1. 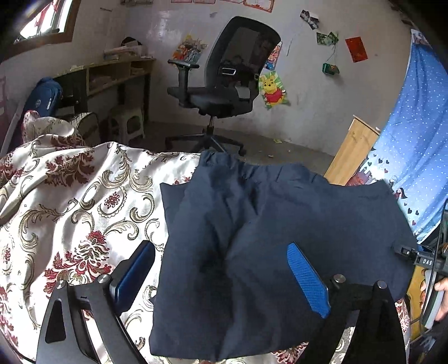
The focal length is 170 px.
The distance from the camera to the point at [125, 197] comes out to 325 millimetres.
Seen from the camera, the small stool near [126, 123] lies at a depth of 1140 millimetres.
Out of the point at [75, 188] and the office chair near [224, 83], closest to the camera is the point at [75, 188].
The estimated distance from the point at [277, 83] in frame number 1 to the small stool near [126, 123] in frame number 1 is 1486 millimetres.
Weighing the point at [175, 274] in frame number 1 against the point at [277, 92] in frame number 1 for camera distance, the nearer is the point at [175, 274] in frame number 1.
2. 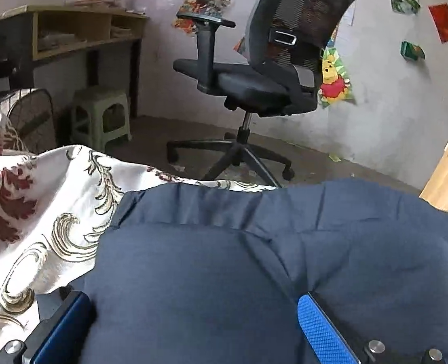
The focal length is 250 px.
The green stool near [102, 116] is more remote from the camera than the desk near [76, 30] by 475 millimetres.
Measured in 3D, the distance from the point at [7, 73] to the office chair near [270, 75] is 730 millimetres.
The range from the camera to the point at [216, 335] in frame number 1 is 132 millimetres.
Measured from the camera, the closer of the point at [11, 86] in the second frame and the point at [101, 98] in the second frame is the point at [11, 86] in the second frame.
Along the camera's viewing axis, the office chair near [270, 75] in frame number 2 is 723 millimetres out.
